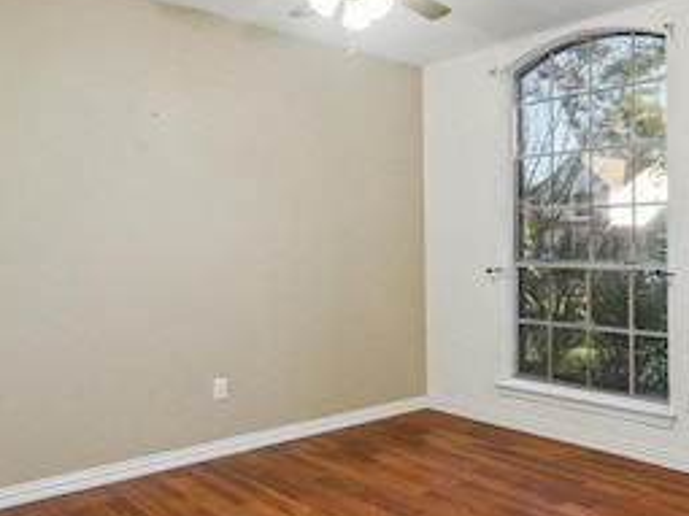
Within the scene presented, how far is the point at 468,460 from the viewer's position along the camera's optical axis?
3.68m

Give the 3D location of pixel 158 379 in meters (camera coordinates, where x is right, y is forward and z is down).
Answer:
(-0.93, 3.93, 0.64)

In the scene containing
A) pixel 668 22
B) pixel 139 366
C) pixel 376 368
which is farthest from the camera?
pixel 376 368

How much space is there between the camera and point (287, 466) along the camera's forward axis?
12.6 ft

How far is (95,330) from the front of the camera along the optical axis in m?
3.77

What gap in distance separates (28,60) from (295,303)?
1876 mm

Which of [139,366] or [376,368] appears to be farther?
[376,368]

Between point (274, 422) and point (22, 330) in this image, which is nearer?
point (22, 330)

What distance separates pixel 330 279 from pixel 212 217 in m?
0.86

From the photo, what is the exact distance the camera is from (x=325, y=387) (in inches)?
176

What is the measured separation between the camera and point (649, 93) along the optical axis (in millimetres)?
3497

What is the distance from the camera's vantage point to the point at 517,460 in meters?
3.61

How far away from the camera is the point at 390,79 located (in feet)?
15.4

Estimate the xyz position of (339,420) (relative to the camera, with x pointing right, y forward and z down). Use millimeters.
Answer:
(21, 4500, 1044)

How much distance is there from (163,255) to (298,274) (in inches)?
32.0

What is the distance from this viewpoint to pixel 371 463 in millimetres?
3764

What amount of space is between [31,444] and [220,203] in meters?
1.49

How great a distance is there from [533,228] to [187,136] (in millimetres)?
2161

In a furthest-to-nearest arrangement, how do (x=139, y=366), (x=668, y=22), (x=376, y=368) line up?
(x=376, y=368)
(x=139, y=366)
(x=668, y=22)

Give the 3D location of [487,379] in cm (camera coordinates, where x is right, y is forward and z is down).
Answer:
(100, 444, 82)

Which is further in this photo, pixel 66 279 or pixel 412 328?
pixel 412 328

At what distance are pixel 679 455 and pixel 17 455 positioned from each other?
3.24 metres

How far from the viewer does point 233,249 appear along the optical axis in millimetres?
4153
